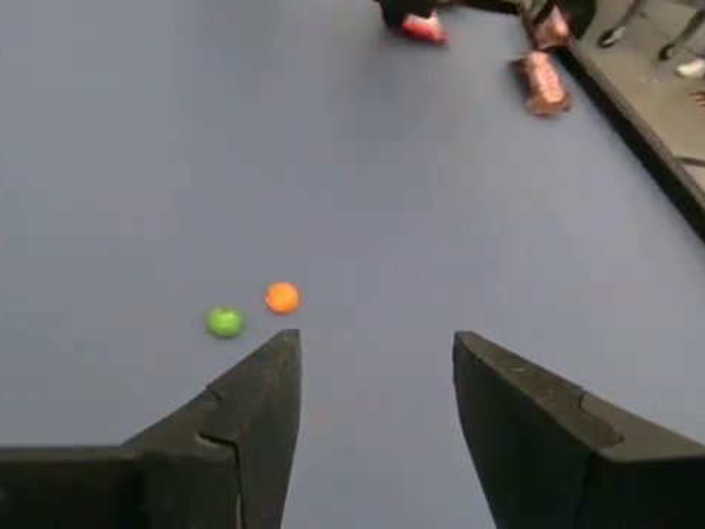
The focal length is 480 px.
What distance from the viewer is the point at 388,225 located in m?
0.292

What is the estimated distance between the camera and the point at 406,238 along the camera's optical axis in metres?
0.290

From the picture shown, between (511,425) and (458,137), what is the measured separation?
33.1 centimetres

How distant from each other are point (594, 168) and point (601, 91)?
0.131 m

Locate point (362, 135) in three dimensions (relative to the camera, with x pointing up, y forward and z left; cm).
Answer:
(9.2, 34.2, -0.7)

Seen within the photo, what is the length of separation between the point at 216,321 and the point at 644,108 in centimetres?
316.6

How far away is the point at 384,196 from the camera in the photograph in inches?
12.11

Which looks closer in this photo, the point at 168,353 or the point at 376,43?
the point at 168,353

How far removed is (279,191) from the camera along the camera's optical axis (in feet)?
0.927

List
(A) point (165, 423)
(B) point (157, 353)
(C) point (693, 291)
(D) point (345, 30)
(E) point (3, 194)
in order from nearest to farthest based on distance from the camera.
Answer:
(A) point (165, 423) → (B) point (157, 353) → (E) point (3, 194) → (C) point (693, 291) → (D) point (345, 30)

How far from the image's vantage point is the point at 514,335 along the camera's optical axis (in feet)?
0.880

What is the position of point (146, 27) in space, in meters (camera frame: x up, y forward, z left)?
(0.177, 0.347, 0.154)

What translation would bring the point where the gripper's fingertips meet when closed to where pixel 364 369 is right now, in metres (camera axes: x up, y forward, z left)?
(-0.031, 0.117, 0.001)

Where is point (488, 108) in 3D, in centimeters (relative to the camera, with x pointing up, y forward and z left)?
(13.8, 42.4, -11.9)

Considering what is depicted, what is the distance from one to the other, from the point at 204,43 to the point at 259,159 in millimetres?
131

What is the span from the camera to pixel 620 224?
0.371 meters

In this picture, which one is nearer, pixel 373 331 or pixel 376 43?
pixel 373 331

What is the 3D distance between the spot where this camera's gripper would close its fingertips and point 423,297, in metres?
0.160

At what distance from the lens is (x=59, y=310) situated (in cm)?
19.9

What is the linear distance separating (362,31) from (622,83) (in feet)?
9.916

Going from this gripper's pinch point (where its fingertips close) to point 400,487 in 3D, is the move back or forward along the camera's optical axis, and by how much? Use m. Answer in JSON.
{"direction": "forward", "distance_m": 0.088}

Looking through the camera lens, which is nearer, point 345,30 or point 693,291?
point 693,291

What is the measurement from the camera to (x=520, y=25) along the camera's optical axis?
0.573m

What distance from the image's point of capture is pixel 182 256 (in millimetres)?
234

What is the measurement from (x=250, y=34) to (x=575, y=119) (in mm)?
309

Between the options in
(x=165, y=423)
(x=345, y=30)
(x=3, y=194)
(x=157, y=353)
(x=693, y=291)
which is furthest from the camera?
(x=345, y=30)

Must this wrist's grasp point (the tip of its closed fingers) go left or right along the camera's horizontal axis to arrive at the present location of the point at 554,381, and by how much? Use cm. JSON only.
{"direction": "right", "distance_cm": 2.8}
